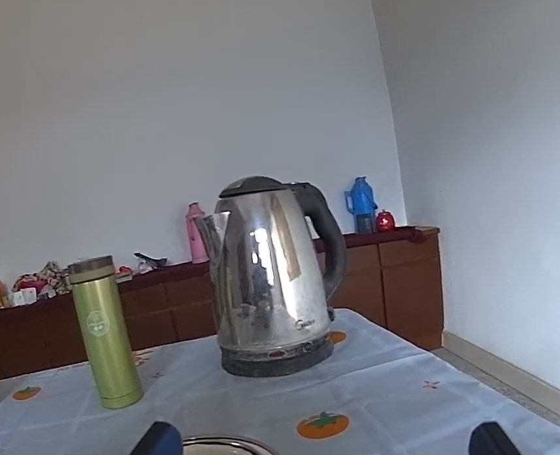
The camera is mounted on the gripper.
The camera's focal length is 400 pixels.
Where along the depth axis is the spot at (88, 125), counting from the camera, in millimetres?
2410 mm.

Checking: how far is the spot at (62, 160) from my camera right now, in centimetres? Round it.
238 cm.

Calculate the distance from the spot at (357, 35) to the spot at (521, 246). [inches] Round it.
77 in.

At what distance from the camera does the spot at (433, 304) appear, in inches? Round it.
92 in.

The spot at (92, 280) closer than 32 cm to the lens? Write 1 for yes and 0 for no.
0

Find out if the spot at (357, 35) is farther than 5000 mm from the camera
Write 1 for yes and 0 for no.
0

